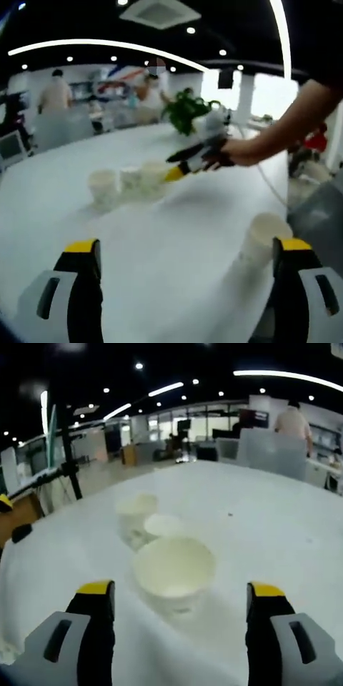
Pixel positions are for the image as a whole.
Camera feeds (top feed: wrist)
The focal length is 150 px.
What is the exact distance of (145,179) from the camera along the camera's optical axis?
1.166 feet

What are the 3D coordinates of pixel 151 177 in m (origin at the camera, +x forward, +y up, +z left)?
(0.354, -0.014, 0.046)

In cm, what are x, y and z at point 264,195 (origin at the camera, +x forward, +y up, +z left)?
(41.6, -7.7, -29.3)

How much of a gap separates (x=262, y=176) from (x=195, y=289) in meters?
0.517

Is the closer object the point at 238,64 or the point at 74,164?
the point at 74,164

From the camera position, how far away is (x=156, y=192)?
386 millimetres

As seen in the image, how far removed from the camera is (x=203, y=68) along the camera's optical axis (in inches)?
181.80

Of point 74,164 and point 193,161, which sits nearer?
point 193,161

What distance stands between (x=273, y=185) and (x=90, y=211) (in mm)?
600

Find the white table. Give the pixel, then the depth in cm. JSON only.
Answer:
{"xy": [174, 236], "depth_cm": 28.7}

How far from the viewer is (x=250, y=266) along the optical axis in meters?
0.188

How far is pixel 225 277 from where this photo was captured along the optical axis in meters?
0.199

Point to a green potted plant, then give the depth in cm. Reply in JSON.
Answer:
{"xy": [188, 114], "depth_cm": 75.6}

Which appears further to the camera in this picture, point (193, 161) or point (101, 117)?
point (101, 117)

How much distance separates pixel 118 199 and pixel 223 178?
0.350m

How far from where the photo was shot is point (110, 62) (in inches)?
153.81

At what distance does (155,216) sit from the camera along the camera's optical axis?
339 millimetres

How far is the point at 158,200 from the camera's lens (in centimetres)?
39.3

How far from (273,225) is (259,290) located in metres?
0.120
